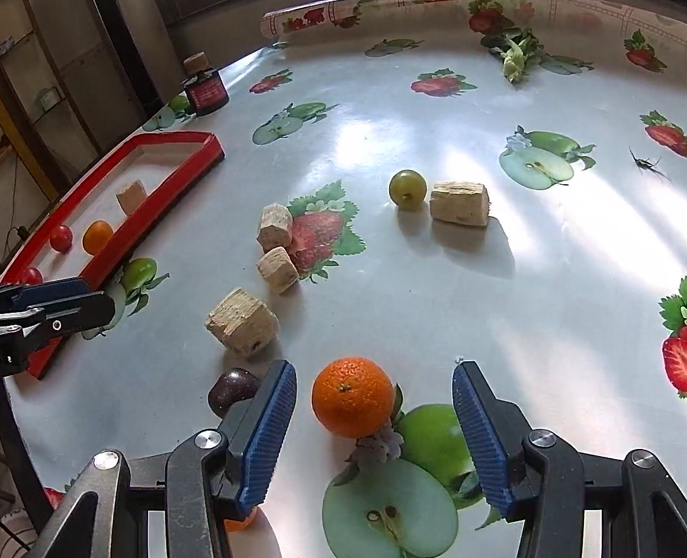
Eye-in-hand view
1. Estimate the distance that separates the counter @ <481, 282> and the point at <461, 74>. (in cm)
about 31.4 cm
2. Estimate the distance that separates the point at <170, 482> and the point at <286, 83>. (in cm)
about 52.9 cm
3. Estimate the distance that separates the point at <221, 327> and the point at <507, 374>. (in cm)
about 14.6 cm
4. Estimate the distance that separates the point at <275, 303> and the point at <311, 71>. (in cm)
about 42.0 cm
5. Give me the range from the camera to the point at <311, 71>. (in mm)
about 486 mm
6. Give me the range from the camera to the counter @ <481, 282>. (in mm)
about 195 mm
